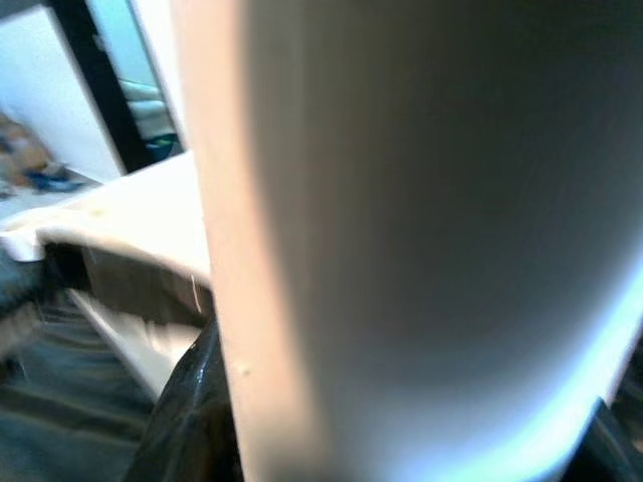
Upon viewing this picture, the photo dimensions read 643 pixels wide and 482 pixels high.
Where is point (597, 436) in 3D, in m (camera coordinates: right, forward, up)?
(0.043, 0.063, -0.031)

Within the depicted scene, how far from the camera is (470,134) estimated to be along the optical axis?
4.4 centimetres

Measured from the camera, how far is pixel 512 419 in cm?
6.0

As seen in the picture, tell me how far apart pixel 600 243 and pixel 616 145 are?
0.013 metres

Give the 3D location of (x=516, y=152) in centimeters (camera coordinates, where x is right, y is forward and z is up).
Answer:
(2.2, 4.5, 0.9)

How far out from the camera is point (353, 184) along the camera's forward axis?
0.047m

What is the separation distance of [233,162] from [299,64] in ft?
0.050

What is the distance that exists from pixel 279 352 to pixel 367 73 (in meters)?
0.039

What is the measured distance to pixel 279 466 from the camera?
0.063 meters

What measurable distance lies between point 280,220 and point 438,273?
0.068 feet

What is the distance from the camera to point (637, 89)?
4.5 cm

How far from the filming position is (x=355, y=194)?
0.154ft

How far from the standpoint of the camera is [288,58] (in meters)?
0.045

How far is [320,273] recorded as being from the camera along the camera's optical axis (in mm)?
51

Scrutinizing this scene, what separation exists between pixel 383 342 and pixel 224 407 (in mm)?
29

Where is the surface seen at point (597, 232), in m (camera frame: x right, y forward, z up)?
(0.035, 0.051, 0.000)

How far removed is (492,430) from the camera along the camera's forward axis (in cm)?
6.0
